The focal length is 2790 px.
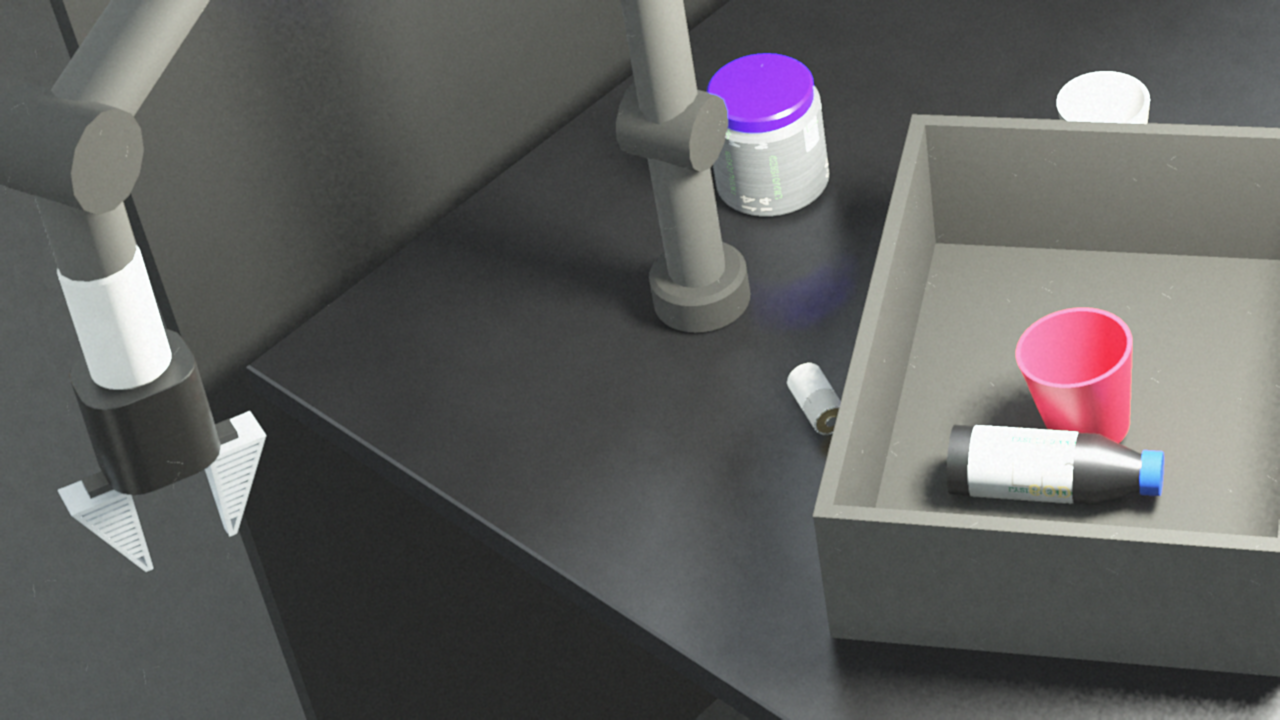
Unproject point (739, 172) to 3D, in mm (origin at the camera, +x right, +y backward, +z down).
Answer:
(76, -2141, -144)

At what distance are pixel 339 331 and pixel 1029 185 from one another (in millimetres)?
537

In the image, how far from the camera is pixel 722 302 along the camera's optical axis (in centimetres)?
206.9

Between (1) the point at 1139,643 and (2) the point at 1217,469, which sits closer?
(1) the point at 1139,643

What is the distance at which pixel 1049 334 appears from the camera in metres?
1.931

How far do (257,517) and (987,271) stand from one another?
0.655 metres

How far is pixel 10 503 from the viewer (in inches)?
132.20

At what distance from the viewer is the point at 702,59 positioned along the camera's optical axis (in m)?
2.326

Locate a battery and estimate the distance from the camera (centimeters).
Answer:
(815, 397), 198.7 centimeters

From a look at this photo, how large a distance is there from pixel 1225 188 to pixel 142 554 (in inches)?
33.87

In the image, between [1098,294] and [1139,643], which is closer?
[1139,643]

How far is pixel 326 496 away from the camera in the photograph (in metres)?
2.375

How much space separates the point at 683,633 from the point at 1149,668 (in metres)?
0.310

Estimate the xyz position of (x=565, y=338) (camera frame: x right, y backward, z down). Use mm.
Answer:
(-56, -2106, -16)

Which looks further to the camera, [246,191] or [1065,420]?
[246,191]

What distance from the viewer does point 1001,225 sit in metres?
2.091

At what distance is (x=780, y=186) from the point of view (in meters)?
2.144

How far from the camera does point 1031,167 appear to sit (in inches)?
80.48

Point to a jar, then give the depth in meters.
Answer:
[770,136], 2.113 meters
